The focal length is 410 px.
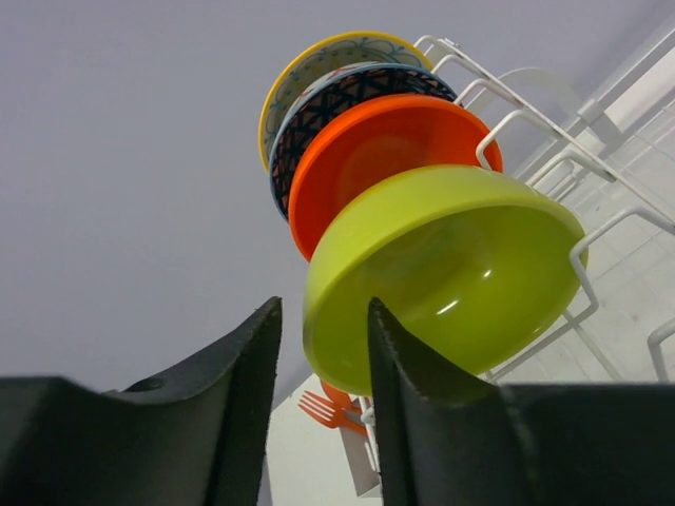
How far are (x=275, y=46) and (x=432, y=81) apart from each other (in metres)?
0.205

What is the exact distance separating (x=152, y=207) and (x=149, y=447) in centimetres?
41.8

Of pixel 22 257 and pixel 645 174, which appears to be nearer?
pixel 645 174

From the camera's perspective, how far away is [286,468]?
64.5cm

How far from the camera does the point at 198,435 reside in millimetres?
69

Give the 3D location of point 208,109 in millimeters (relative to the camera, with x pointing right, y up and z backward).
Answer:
(-125, 136, -376)

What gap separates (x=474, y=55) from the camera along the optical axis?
40.2cm

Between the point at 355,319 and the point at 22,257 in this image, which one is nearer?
the point at 355,319

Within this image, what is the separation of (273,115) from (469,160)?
0.374 feet

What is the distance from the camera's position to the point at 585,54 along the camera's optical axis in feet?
1.404

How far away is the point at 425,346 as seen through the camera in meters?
0.098

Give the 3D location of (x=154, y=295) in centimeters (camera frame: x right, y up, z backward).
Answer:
(-23.4, -4.8, -50.3)

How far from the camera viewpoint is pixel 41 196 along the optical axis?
0.395 meters

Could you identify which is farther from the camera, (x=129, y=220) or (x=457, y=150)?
(x=129, y=220)

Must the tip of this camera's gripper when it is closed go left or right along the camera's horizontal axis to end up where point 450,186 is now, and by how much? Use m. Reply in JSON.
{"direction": "right", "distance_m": 0.041}

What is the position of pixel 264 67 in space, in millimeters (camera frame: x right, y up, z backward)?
(-72, 169, -366)

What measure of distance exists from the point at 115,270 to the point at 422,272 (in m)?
0.407

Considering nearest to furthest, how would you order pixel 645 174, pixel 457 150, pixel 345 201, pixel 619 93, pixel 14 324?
pixel 457 150 → pixel 345 201 → pixel 645 174 → pixel 619 93 → pixel 14 324

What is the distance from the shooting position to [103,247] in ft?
1.455

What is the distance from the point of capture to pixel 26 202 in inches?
15.62

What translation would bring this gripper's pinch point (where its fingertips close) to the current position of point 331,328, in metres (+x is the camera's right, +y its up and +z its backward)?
(0.003, -0.005, -0.023)

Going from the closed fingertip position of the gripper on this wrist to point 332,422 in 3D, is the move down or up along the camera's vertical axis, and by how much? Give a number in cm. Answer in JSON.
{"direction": "down", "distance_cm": 14.1}

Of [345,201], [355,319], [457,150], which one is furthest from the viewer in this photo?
[345,201]

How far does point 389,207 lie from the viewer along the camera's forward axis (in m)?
0.131

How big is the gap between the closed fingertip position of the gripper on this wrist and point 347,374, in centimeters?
3.8

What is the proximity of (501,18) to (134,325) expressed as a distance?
543 mm

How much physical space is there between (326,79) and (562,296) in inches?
5.75
